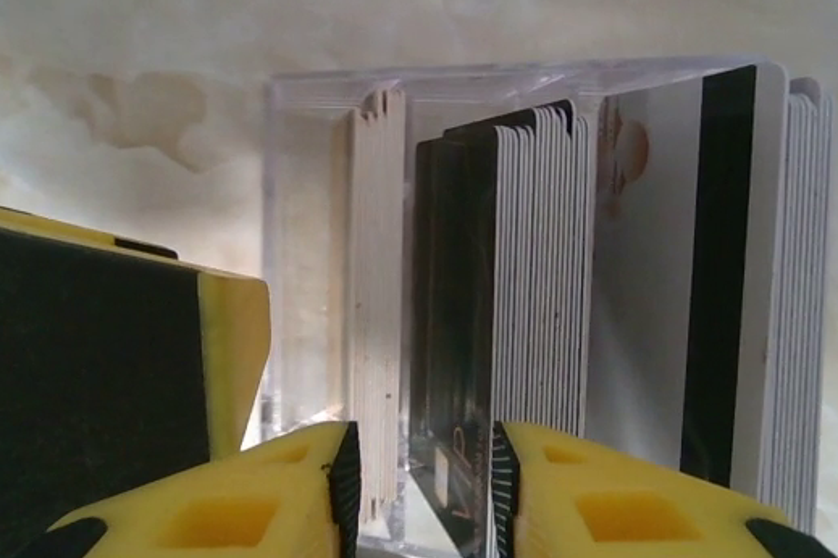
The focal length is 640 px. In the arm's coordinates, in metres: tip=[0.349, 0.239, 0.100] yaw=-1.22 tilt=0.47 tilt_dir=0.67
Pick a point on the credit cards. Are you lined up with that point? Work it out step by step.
Credit cards: pixel (553, 287)
Where the gripper would land: (451, 393)
Offset right in the picture ~ 0.019 m
Offset up in the picture ~ 0.022 m
Picture right, in the arm's axes = (cos(yaw), sin(yaw)) = (cos(-1.22), sin(-1.22)) = (0.344, -0.939)
Picture up, in the arm's axes = (-sin(yaw), cos(yaw)) = (0.939, 0.344)
Move = offset right * picture right + offset up * picture up = 0.019 * (0.344, -0.939) + 0.022 * (0.939, 0.344) = (0.027, -0.010) m
Goal = tip + move = (0.349, 0.239) + (0.027, -0.010) = (0.376, 0.229) m
Length of the move = sqrt(0.027**2 + (-0.010)**2) = 0.029 m
Lined up (within 0.02 m)? 0.029 >= 0.02, so no
